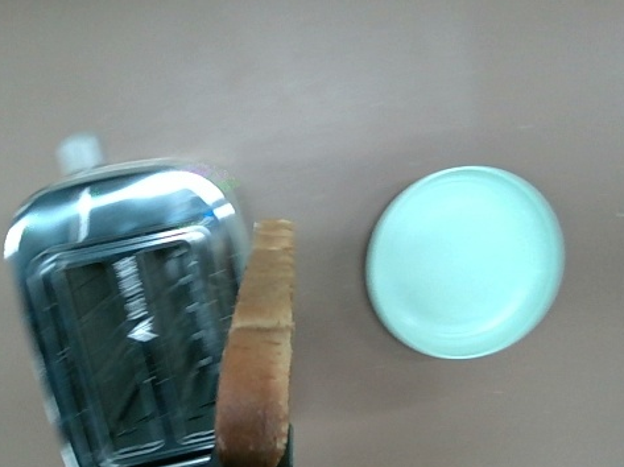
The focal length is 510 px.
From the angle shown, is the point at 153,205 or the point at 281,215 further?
the point at 281,215

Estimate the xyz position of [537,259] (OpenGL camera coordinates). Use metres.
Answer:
(0.234, -0.027, -0.542)

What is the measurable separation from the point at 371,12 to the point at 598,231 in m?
0.330

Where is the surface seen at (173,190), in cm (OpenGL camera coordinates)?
(-8.8, 2.7, -32.1)

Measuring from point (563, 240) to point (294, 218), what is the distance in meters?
0.288

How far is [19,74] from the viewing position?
0.470 m

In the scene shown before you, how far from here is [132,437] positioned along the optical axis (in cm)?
33.7

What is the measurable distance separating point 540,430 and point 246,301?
55.3 centimetres

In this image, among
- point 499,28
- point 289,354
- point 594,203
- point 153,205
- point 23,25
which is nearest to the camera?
point 289,354

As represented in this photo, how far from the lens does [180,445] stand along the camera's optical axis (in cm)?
34.3

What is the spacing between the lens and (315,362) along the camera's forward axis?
0.538 meters

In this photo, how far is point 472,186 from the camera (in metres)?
0.523

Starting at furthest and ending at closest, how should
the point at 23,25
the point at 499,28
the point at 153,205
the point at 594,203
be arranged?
1. the point at 594,203
2. the point at 499,28
3. the point at 23,25
4. the point at 153,205

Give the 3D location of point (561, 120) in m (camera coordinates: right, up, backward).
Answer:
(0.254, 0.115, -0.538)

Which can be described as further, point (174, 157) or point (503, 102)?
point (503, 102)

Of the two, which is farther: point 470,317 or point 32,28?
point 470,317

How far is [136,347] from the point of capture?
333 millimetres

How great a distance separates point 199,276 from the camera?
33.7cm

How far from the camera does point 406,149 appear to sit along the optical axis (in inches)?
20.56

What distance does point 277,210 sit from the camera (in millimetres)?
514

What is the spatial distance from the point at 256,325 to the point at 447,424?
49.6cm

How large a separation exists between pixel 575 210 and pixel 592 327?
13.3 cm

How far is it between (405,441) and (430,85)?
0.379 metres
